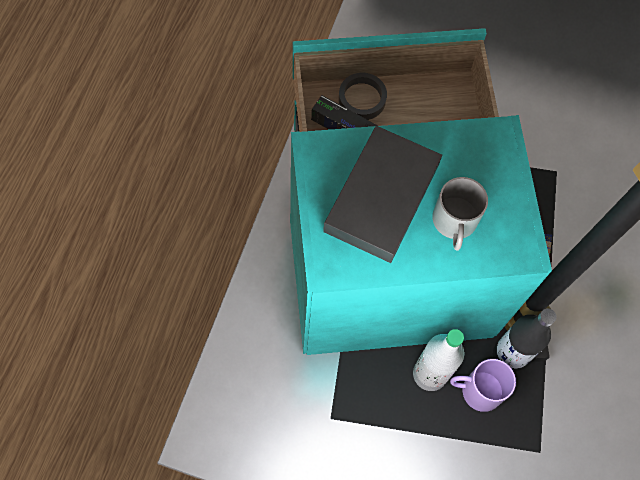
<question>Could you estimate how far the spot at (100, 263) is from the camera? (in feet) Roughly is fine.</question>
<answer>9 feet</answer>
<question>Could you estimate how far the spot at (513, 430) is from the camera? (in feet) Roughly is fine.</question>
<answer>6 feet</answer>
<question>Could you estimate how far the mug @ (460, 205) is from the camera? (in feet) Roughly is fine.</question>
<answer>5 feet</answer>
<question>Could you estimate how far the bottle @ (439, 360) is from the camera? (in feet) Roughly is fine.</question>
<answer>6 feet</answer>
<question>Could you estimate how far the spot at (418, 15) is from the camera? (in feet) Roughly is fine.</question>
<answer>7 feet</answer>
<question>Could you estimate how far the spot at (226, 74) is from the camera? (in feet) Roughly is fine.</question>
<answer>10 feet</answer>
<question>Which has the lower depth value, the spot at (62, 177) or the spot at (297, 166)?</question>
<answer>the spot at (297, 166)</answer>
